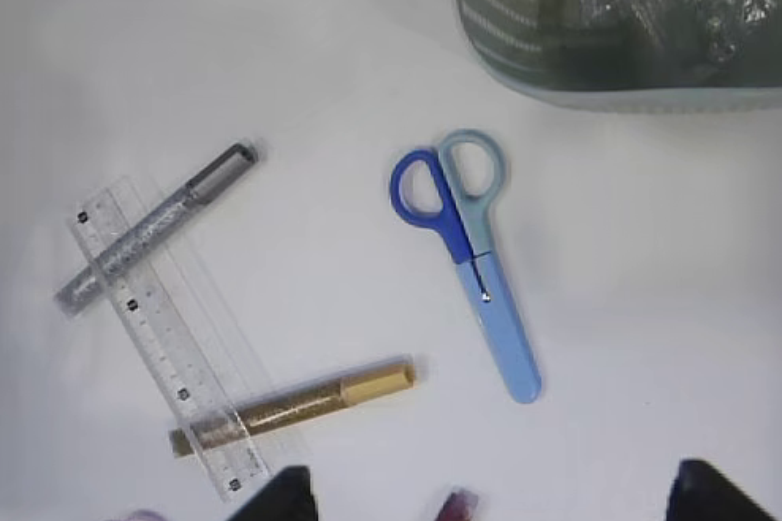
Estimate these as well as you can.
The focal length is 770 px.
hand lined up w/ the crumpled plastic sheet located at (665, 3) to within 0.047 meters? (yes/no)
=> no
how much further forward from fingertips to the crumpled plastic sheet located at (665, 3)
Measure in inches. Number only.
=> 9.0
